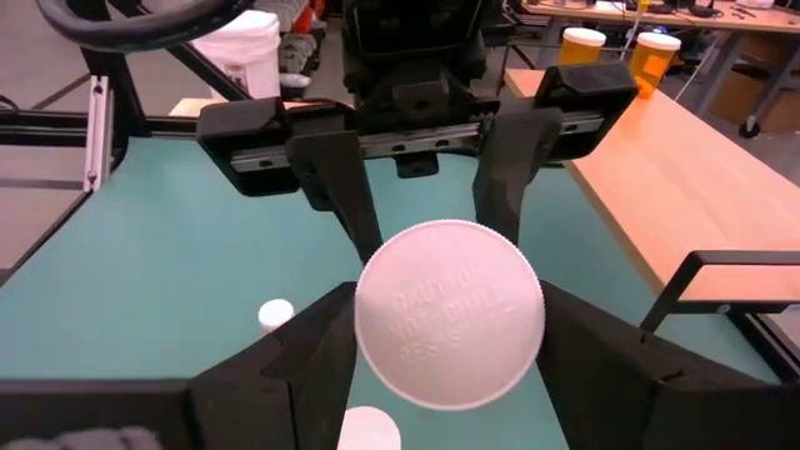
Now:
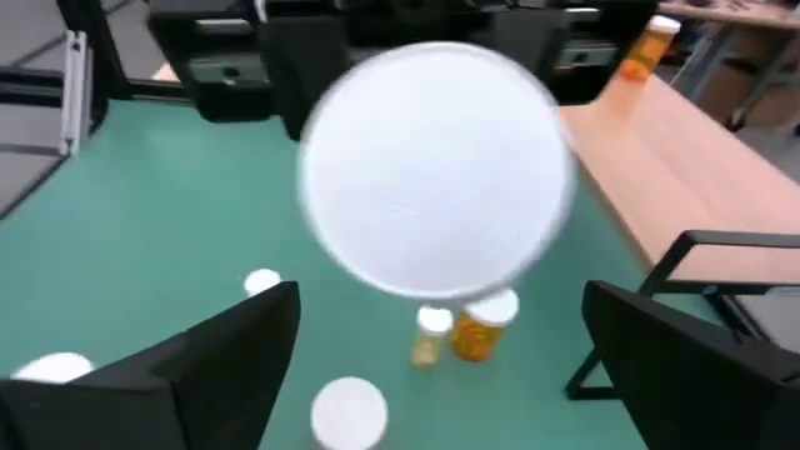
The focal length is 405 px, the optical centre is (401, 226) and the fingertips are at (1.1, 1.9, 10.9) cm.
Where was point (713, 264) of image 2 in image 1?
[725, 284]
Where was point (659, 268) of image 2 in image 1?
[669, 289]
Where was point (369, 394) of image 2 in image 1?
[384, 421]
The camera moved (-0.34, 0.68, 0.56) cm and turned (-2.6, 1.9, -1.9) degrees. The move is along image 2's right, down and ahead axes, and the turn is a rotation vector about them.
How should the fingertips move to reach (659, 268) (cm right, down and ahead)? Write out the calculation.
Same point in image 1: (669, 289)
Lens distortion: small
With the camera's turn undone = (669, 289) rotated by (2.6, -1.9, 1.9) degrees = (647, 278)
Disparity in x = 647 - 659 = -12 px
Pixels from centre = 647 - 401 = 246 px
Depth = (focal length × move right - pixels from centre × move ahead) / disparity = (405 × (-0.34) - 246 × 0.56) / (-12) = (-137.7 - 137.76) / (-12) = -275.46 / (-12) = 23.0 cm
Right of the camera = (x - centre x) × depth / focal length = (659 - 401) × 23.0 / 405 = 14.7 cm
Down from the camera = (y - centre y) × depth / focal length = (268 - 226) × 23.0 / 405 = 2.4 cm
Offset = (right, down, depth) - fingertips = (14.7, 2.4, 23.0) - (1.1, 1.9, 10.9) = (13.6, 0.5, 12.1) cm
Between the fingers? no
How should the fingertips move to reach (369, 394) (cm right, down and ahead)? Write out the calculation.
Same point in image 1: (384, 421)
Lens distortion: small
With the camera's turn undone = (384, 421) rotated by (2.6, -1.9, 1.9) degrees = (365, 398)
Disparity in x = 365 - 369 = -4 px, too small to triangulate
Depth by eye ≈ 24.7 cm
Right of the camera = (x - centre x) × depth / focal length = (369 - 401) × 24.7 / 405 = -2.0 cm
Down from the camera = (y - centre y) × depth / focal length = (394 - 226) × 24.7 / 405 = 10.2 cm
Offset = (right, down, depth) - fingertips = (-2.0, 10.2, 24.7) - (1.1, 1.9, 10.9) = (-3.1, 8.3, 13.8) cm
Between the fingers? no
